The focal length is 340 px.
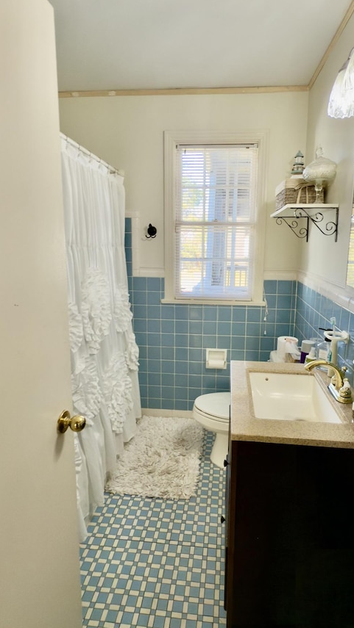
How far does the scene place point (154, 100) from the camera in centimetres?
242

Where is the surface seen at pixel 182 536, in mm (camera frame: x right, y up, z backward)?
(34, -1120, -1800)

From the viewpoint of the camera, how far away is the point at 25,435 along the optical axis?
818 mm

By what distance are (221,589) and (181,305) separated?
1699 mm

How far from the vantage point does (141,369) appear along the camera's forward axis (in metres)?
2.82

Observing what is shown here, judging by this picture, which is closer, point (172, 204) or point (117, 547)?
point (117, 547)

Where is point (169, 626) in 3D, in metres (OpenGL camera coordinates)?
(-0.02, -1.21, -1.41)

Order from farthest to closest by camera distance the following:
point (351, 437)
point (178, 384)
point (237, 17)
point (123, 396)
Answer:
point (178, 384) > point (123, 396) > point (237, 17) > point (351, 437)

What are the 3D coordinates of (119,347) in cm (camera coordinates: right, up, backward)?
(-38, -22, -236)

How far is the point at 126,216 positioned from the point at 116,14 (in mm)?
1229

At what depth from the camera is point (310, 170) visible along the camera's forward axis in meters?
1.67

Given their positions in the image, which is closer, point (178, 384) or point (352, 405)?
point (352, 405)

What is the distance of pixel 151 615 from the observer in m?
1.45

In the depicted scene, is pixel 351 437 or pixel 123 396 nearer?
pixel 351 437

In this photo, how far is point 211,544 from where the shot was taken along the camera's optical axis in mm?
1748

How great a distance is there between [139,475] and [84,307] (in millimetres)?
1136

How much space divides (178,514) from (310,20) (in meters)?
2.63

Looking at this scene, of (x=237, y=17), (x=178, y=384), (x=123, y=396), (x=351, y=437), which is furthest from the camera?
(x=178, y=384)

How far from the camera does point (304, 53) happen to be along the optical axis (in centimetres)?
186

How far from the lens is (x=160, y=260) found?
2.64 meters

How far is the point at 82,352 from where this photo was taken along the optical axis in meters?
1.77

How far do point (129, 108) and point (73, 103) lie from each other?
44 cm

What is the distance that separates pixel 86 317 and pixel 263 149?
1.72m
